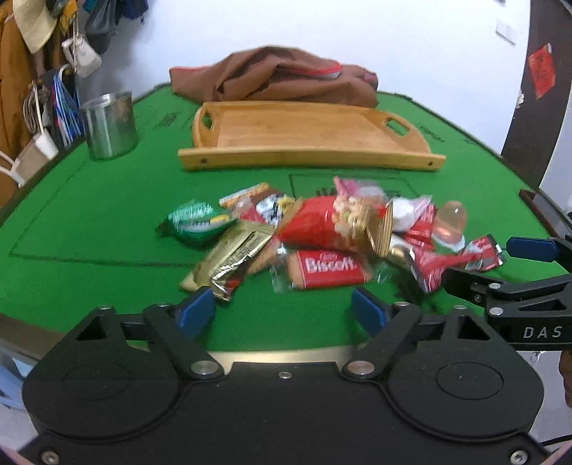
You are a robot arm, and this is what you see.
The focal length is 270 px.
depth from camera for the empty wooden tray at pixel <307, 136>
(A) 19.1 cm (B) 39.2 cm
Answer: (B) 39.2 cm
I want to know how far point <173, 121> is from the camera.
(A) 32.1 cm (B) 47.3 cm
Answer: (B) 47.3 cm
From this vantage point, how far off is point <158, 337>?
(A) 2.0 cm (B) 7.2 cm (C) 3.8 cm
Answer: (B) 7.2 cm
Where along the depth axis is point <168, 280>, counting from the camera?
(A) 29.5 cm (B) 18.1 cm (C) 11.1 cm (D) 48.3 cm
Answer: (B) 18.1 cm
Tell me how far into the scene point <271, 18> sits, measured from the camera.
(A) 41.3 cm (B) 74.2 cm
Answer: (B) 74.2 cm
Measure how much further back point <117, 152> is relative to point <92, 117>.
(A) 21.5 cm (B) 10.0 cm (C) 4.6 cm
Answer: (C) 4.6 cm
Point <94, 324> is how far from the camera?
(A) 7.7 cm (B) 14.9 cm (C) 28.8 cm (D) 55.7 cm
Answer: (A) 7.7 cm
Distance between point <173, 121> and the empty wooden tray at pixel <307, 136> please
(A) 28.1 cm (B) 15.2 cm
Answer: (A) 28.1 cm
